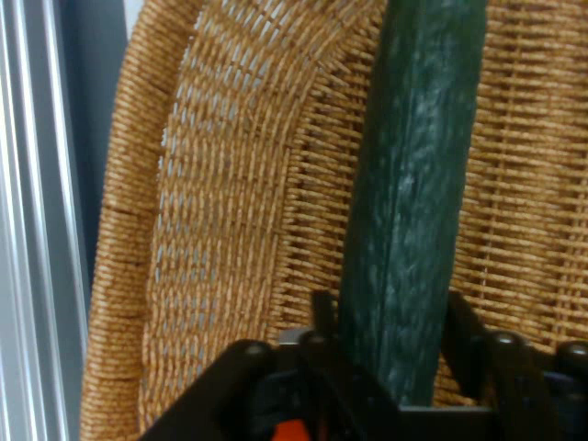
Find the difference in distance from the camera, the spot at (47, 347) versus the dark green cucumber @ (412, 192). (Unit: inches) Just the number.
6.9
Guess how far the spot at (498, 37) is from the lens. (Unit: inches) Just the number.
8.3
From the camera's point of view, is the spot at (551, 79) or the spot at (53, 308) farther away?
spot at (53, 308)
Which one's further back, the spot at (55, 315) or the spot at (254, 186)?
spot at (55, 315)
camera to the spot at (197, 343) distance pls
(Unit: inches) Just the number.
9.1
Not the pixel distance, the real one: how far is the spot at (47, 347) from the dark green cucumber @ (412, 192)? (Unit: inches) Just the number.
10.2
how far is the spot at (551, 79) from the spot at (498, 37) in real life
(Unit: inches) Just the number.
1.0
